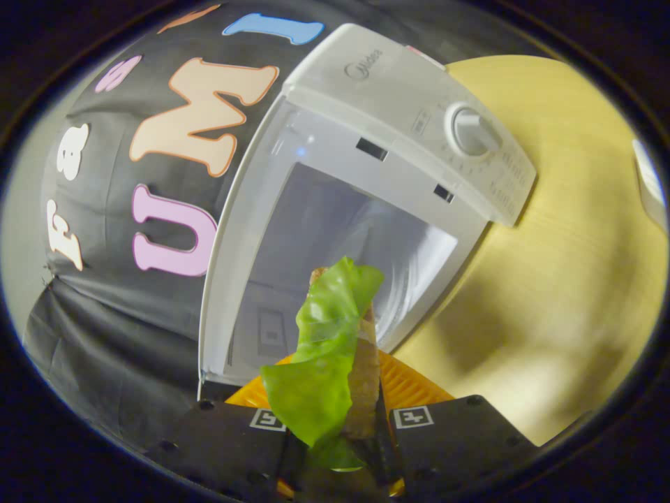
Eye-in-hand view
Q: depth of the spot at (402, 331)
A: 27.2 cm
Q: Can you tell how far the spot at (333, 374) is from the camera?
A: 7.3 cm
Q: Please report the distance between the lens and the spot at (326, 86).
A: 9.8 cm
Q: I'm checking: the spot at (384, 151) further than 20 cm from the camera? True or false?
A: false
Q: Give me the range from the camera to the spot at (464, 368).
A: 19.8 cm
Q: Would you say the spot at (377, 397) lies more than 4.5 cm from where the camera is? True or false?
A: true
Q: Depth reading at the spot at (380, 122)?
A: 11.6 cm
